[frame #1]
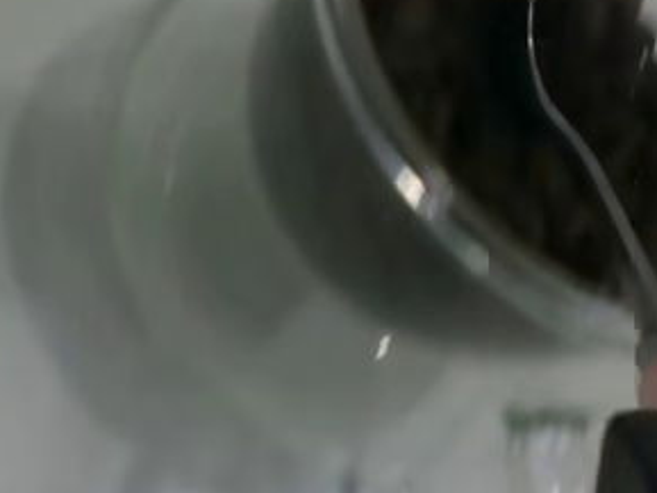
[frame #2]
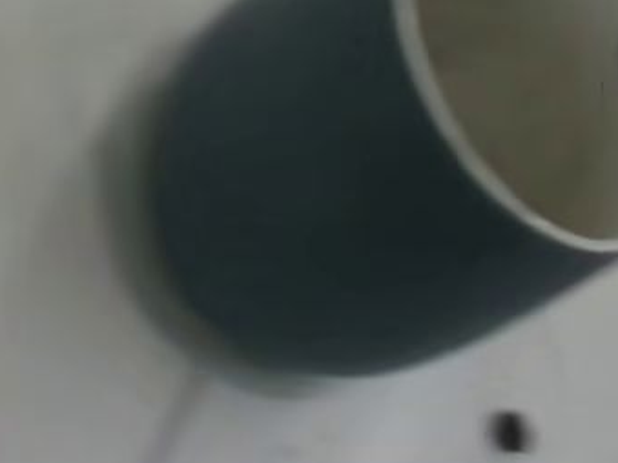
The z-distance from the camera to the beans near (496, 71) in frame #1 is 19.5 centimeters.
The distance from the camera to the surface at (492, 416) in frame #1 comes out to 26.4 centimeters.
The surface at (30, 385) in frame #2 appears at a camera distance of 22.7 centimeters.
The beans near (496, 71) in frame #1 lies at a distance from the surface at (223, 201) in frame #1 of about 6.9 centimeters.
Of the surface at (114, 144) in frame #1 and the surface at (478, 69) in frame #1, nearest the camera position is the surface at (478, 69) in frame #1.
